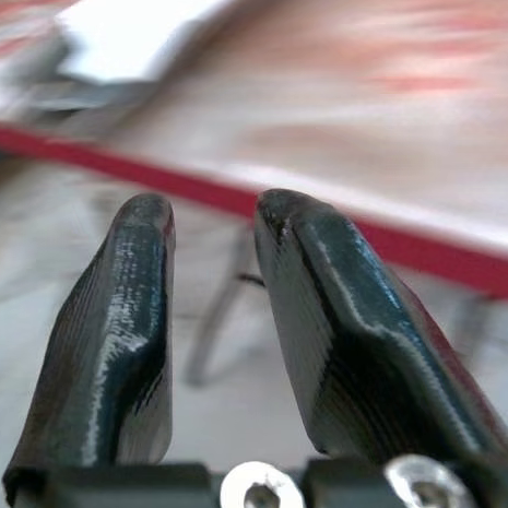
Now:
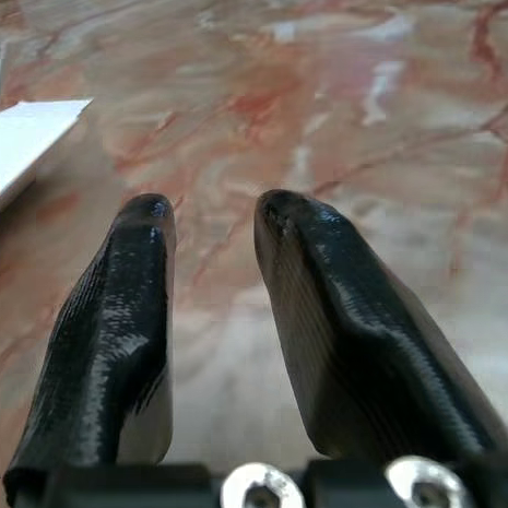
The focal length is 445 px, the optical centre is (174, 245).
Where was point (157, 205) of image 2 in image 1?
on the gripper
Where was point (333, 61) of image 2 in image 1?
out of view
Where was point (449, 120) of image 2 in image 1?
out of view
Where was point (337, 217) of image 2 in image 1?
on the gripper
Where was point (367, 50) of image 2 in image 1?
out of view
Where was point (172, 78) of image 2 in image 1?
out of view
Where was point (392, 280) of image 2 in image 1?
on the gripper
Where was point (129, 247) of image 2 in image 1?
on the gripper
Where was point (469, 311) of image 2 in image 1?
out of view
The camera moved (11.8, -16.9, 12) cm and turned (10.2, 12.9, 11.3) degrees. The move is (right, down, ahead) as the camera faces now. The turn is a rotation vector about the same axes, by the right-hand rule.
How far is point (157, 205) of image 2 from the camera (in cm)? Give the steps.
In image 1: it moves with the camera, so can't triangulate
Estimated depth ~ 9.6 cm
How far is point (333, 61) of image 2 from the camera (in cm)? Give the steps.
In image 1: out of view, so can't triangulate
Estimated depth ~ 29.3 cm
